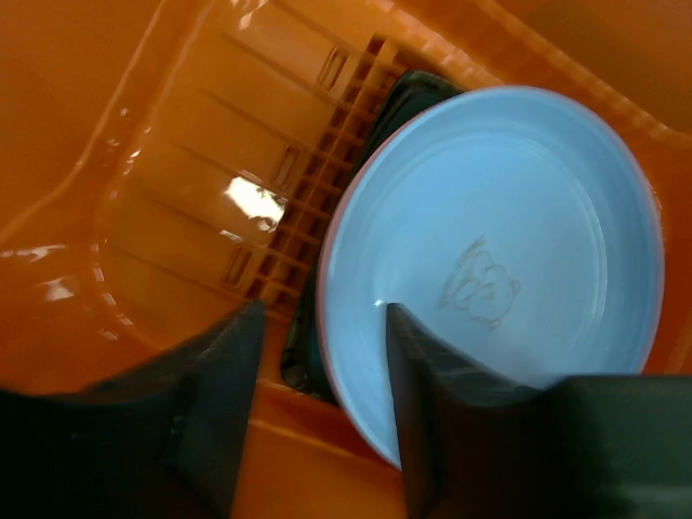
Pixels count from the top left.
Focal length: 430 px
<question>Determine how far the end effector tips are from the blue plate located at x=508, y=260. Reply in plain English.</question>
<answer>The blue plate located at x=508, y=260 sits 13 cm from the gripper's fingertips.</answer>
